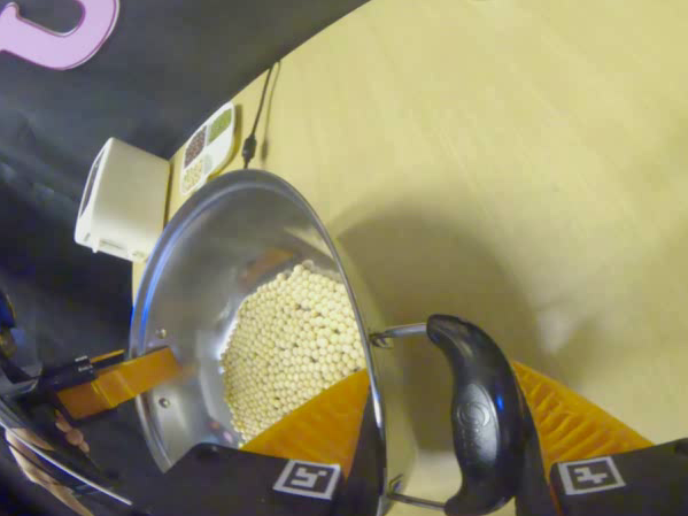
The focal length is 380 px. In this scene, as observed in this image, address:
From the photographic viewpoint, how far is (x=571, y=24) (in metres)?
0.263

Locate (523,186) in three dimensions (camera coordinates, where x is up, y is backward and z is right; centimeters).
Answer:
(6.5, -26.9, 14.5)

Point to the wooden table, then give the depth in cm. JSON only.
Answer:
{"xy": [623, 143], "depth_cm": 21.8}

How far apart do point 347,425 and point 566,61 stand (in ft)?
1.246

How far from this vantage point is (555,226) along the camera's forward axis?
0.803 feet

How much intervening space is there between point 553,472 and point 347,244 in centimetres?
32.1

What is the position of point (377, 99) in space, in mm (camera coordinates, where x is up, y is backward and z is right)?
(215, -405, 32)

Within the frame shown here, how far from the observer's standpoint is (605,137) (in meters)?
0.228

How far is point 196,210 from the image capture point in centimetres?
25.1

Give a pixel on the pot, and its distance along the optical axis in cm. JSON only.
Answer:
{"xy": [223, 245], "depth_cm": 26.8}

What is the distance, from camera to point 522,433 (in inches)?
3.51

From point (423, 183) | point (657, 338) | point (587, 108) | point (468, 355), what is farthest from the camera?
point (423, 183)

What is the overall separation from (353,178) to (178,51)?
0.471 m

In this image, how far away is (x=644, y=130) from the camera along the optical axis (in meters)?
0.205

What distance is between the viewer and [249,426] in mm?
267

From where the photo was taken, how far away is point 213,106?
0.675 metres

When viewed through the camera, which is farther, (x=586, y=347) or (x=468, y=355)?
(x=586, y=347)

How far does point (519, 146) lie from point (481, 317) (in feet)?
0.559

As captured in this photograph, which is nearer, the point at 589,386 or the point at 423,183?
the point at 589,386
